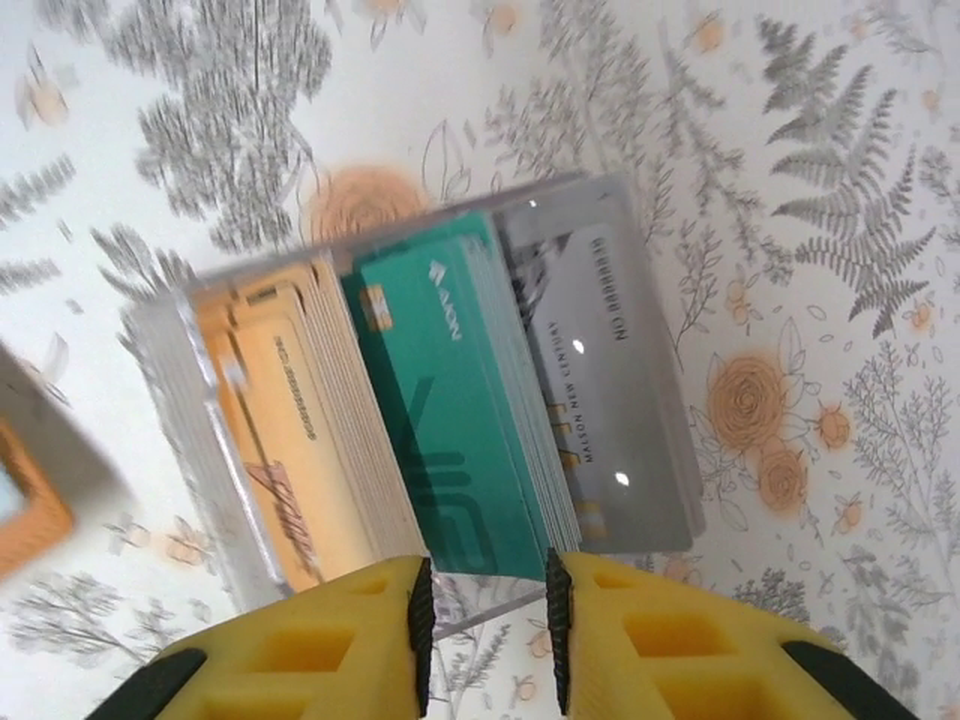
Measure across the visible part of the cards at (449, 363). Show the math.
Actual size ≈ 8.9 cm
Endpoints: (412, 234), (511, 575)
Size in the image = √((511 − 412)² + (575 − 234)²) = 355 px
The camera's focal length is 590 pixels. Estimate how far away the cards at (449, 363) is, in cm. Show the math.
Depth = focal length × actual size / size in the image = 590 × 8.9 / 355 = 14.8 cm
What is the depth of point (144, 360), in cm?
16.5
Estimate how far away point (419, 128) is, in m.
0.19
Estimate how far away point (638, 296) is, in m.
0.14
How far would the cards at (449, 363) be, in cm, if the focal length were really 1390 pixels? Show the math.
Depth = focal length × actual size / size in the image = 1390 × 8.9 / 355 = 34.8 cm
